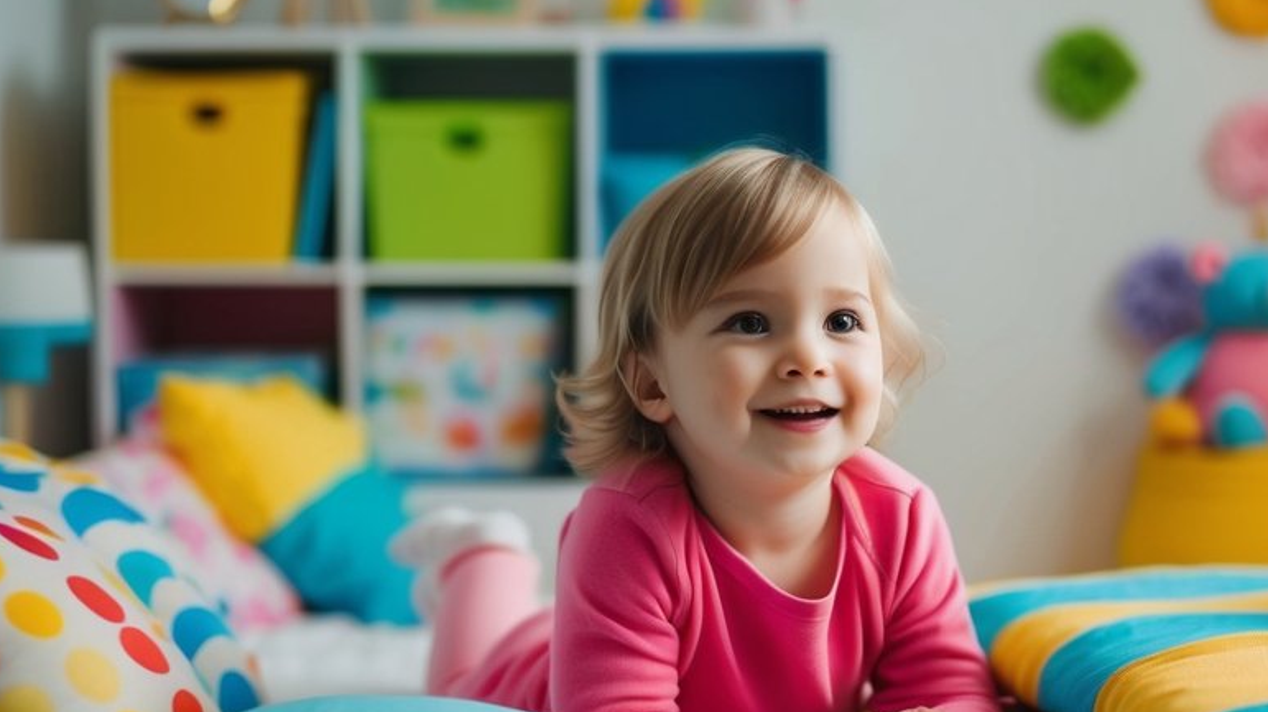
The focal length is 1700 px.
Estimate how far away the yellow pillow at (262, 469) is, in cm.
248.2
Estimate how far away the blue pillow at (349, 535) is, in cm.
242.4
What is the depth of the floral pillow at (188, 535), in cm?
234.0
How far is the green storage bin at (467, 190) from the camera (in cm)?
293.9
